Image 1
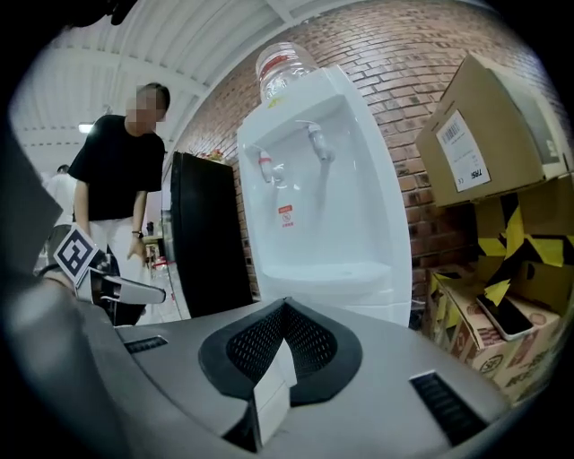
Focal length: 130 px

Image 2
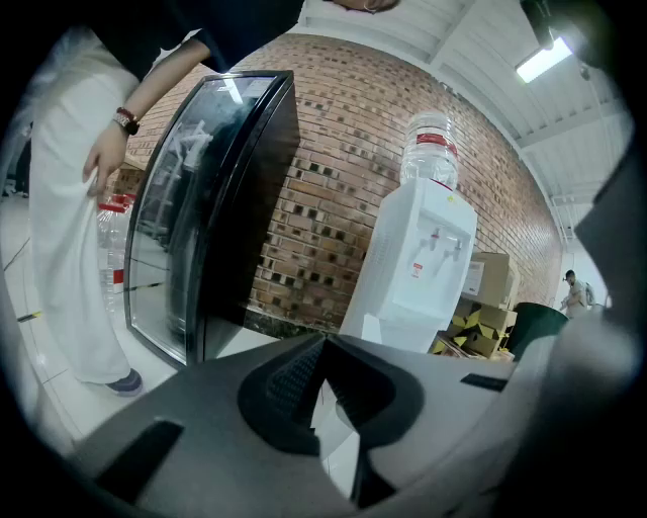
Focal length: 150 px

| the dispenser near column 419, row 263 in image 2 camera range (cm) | 48 |
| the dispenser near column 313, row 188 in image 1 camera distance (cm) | 26 |
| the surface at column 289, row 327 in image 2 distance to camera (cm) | 86 |
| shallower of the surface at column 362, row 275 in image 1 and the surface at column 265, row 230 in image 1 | surface at column 362, row 275 in image 1 |
